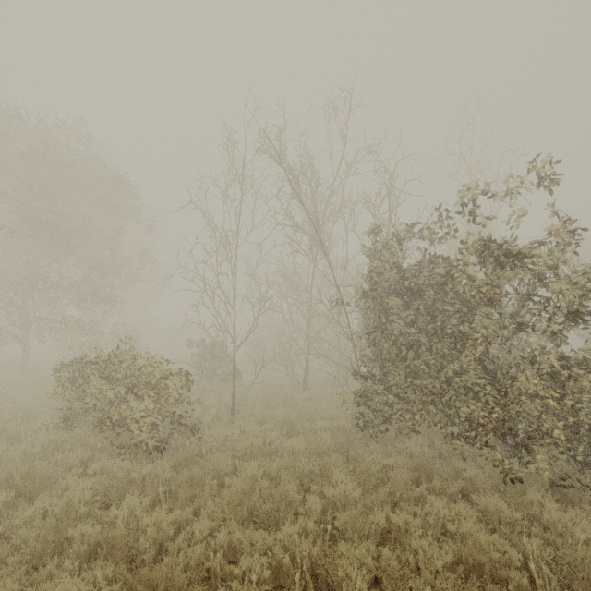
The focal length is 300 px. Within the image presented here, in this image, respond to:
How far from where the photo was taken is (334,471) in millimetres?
5992

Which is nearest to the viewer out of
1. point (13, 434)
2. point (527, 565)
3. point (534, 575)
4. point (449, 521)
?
point (534, 575)

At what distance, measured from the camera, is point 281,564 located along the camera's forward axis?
3.98 m

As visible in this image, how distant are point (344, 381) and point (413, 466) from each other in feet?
13.9

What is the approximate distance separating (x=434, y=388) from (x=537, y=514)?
2562 mm

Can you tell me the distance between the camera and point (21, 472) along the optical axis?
560 centimetres

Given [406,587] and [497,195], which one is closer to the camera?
[406,587]

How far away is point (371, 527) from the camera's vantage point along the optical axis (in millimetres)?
4566

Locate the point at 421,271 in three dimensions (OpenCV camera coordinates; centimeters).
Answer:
(326, -61, 764)

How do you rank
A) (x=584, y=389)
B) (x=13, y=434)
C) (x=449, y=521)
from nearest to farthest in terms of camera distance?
1. (x=449, y=521)
2. (x=584, y=389)
3. (x=13, y=434)

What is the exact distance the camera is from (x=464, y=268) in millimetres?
5859

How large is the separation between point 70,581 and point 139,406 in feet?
11.0

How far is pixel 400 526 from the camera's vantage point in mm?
4754

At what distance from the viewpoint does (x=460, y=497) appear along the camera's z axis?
5789mm

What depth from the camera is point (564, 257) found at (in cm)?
514

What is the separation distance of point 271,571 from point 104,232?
17.6 m

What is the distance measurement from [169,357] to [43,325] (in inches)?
419

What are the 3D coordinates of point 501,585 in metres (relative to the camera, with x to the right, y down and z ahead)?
(2.57, 3.61, 3.67)

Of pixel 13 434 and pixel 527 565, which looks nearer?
pixel 527 565

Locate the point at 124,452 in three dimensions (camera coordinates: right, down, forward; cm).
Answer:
(-365, 333, 629)

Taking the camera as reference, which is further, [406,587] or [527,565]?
[527,565]

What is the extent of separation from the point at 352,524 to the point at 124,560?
332cm

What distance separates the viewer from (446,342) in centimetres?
714
